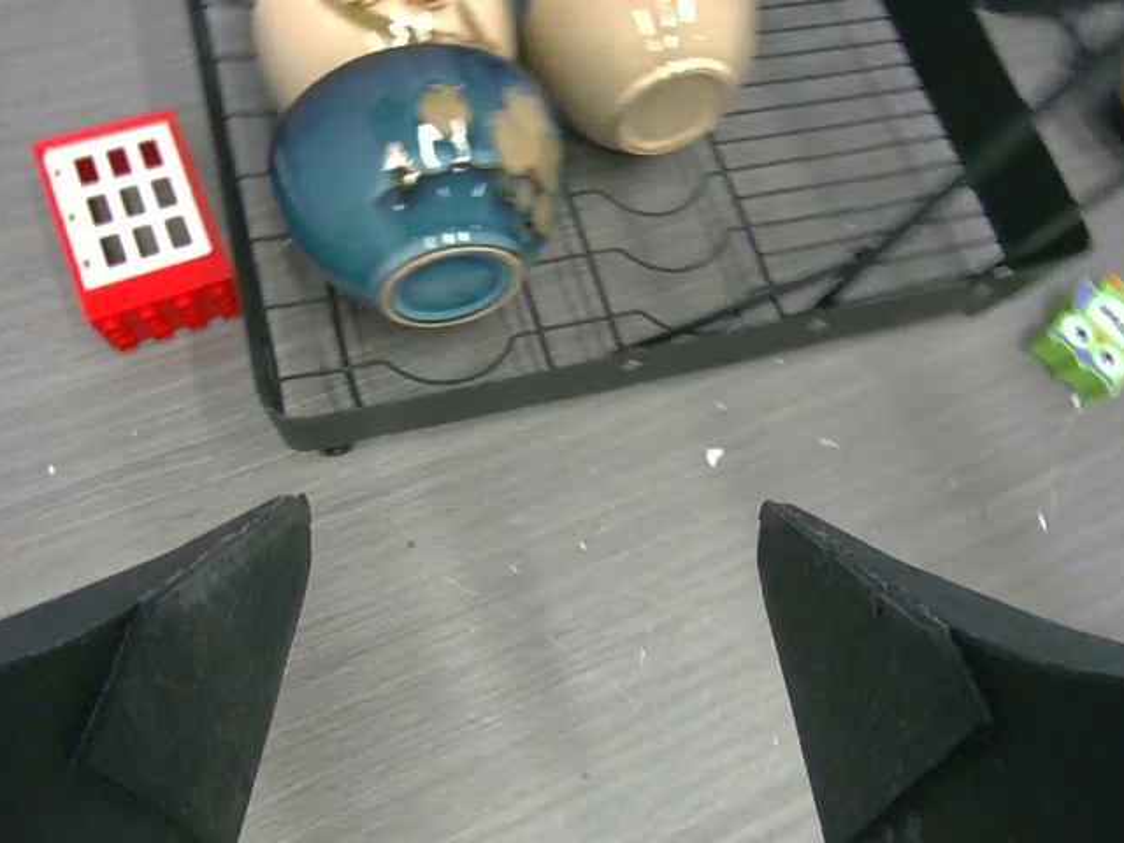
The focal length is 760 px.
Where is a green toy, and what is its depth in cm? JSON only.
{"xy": [1095, 341], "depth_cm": 42.1}
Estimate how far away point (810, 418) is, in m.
0.398
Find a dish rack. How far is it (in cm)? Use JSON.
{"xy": [852, 218], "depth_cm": 44.2}
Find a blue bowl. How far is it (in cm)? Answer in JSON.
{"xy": [417, 150], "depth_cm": 26.6}
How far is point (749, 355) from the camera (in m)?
0.377
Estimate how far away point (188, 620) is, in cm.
10.0
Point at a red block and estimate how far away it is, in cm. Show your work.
Position in the image: (137, 236)
Endpoints: (103, 127), (172, 333)
Apparent size = √((172 − 103)² + (333 − 127)²) = 217 px
Actual size ≈ 10.1 cm
Distance = focal length × actual size / apparent size = 760 × 10.1 / 217 = 35.4 cm
